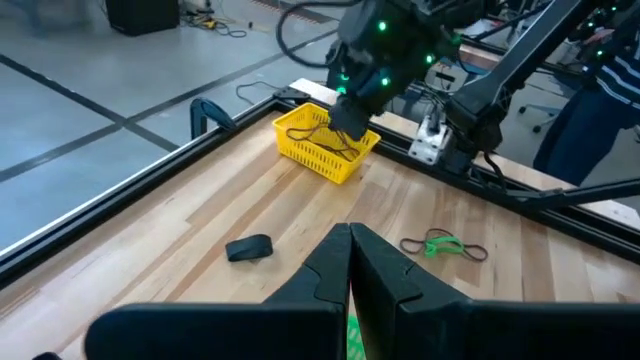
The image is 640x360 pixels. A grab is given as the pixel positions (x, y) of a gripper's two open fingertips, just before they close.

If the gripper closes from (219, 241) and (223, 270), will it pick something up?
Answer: No

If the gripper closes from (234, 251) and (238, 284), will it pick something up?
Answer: No

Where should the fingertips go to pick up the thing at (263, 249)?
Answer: [[244, 231], [256, 274]]

